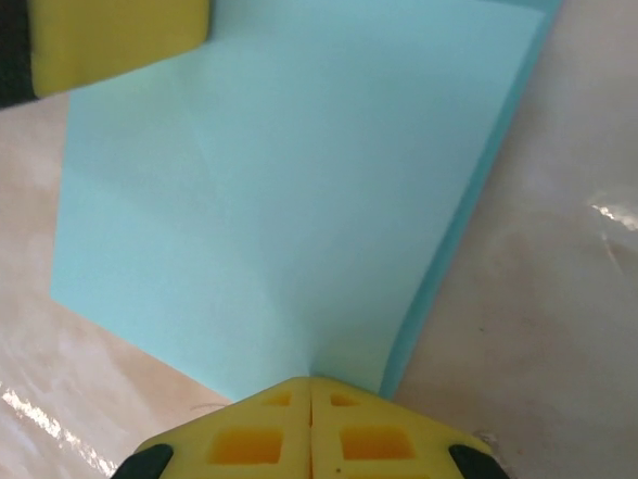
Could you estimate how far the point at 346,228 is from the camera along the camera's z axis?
8.3 centimetres

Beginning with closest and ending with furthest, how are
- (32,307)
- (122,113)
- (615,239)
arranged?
(615,239), (122,113), (32,307)

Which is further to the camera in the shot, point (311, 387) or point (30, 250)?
point (30, 250)

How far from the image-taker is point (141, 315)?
0.106 metres

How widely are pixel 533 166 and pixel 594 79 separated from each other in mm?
15

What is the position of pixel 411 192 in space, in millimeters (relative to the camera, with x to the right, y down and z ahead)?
(17, -8, 78)

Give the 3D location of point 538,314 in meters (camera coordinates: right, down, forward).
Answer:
(0.038, 0.013, 0.075)

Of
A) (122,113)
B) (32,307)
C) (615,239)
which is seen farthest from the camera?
(32,307)

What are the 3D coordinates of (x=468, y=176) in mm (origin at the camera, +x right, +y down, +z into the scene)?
(26, -11, 74)

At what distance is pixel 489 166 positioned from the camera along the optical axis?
0.073 metres

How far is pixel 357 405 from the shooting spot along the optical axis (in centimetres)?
7.7

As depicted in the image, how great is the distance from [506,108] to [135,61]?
61 millimetres

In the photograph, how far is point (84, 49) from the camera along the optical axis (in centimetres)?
5.8

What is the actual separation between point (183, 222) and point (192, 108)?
0.025 m

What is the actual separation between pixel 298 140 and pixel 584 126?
48 mm

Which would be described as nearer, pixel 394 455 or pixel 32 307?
pixel 394 455

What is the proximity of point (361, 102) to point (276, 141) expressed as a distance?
19 mm

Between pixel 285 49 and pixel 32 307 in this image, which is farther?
pixel 32 307

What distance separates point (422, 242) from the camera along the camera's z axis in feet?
0.259

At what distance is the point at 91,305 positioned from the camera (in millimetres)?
112

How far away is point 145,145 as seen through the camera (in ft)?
0.312

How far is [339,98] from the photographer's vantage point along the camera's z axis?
7.9cm

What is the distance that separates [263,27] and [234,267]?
0.049 m
